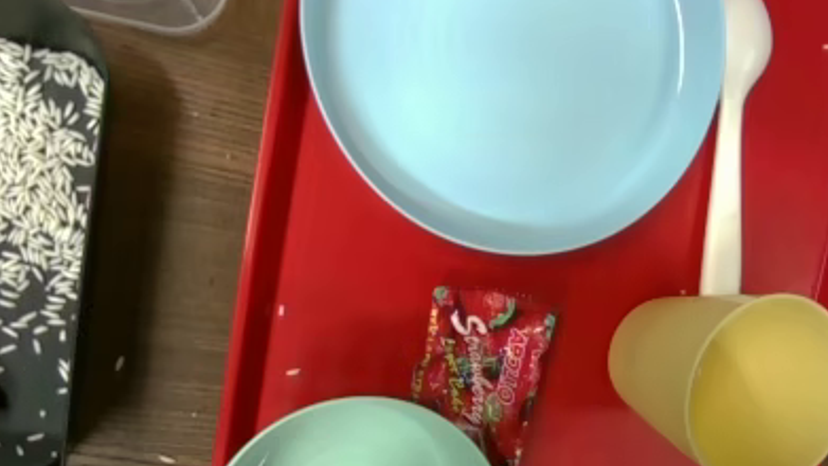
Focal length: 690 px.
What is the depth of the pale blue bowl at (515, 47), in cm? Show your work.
Actual size ≈ 17.9 cm
Edge pixels: (316, 92), (716, 92)
Apparent size = 716 - 316 = 400 px
Depth = focal length × actual size / apparent size = 690 × 17.9 / 400 = 30.9 cm
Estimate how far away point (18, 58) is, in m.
0.255
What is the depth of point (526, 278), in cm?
31.7
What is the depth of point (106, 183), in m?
0.270
